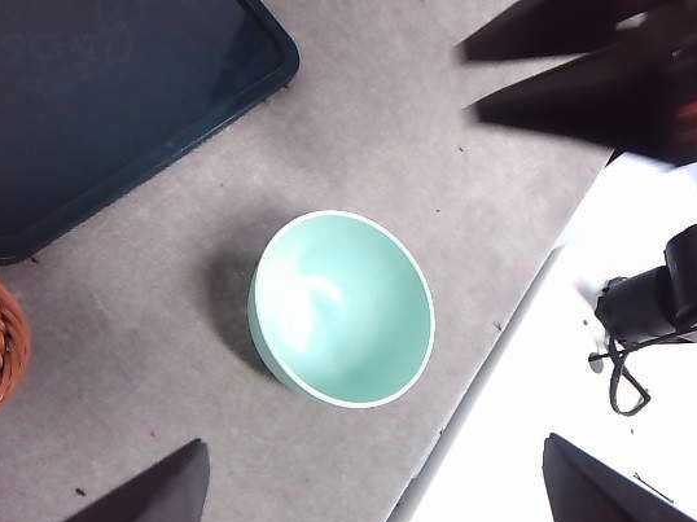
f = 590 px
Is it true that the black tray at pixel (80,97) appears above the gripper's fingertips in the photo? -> Yes.
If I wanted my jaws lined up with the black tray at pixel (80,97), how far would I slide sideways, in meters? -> 0.173 m to the left.
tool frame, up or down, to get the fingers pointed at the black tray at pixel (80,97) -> Up.
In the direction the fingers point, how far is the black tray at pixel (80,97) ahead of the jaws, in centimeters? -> ~26.0 cm.
